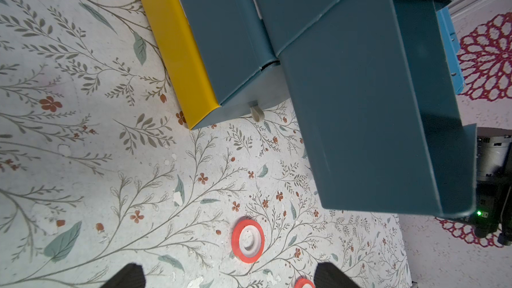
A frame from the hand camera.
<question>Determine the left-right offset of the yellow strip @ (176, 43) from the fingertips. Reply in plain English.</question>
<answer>In the left-right direction, the yellow strip @ (176, 43) is displaced from the claw by 6.2 centimeters to the left.</answer>
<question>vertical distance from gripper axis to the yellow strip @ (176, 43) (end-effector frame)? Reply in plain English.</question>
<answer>Viewed through the wrist-mounted camera, the yellow strip @ (176, 43) is displaced vertically from the gripper's boresight by 10.3 centimeters up.</answer>
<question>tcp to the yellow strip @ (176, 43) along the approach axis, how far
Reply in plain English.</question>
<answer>Along where the gripper points, the separation between its tips and the yellow strip @ (176, 43) is 17.7 centimeters.</answer>
